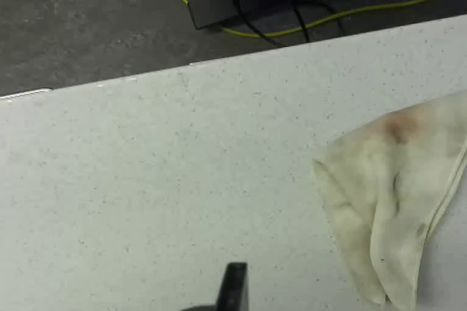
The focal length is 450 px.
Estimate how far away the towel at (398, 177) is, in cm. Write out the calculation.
Real size ≈ 14.4 cm
Edge pixels: (326, 147), (450, 199)
Size in pixels = √((450 - 326)² + (199 - 147)²) = 134 px
Distance from the camera = focal length × real size / size in pixels = 450 × 14.4 / 134 = 48.4 cm
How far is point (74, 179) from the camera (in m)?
0.493
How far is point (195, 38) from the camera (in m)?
1.266
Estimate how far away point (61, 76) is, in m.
1.307
